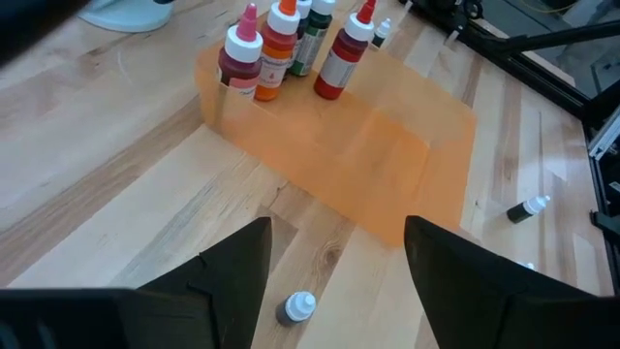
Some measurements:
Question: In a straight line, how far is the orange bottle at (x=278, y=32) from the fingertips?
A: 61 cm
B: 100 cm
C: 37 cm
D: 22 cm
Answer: D: 22 cm

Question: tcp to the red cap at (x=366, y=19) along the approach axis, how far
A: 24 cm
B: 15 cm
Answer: A: 24 cm

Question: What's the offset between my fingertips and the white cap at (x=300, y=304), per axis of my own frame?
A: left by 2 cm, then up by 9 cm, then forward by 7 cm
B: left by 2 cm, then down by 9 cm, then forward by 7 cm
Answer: B: left by 2 cm, then down by 9 cm, then forward by 7 cm

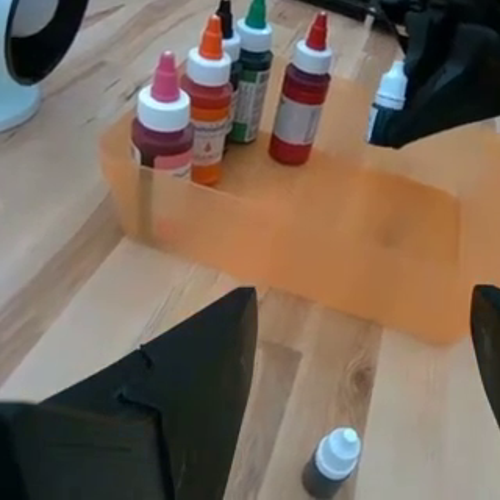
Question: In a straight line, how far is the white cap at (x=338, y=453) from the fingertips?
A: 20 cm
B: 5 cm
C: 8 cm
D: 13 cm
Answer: D: 13 cm

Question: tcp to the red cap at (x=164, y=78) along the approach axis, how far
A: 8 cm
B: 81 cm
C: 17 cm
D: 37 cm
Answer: C: 17 cm

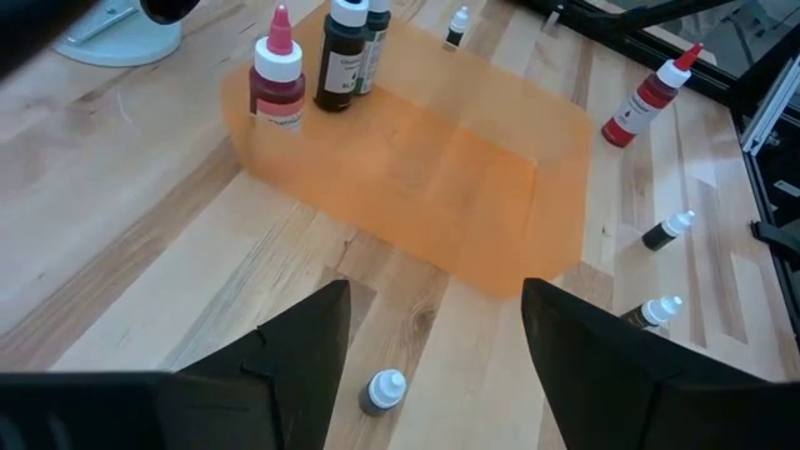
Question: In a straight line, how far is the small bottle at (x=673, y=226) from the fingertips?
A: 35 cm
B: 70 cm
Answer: A: 35 cm

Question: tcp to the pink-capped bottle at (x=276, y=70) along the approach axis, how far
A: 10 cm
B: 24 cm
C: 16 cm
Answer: C: 16 cm

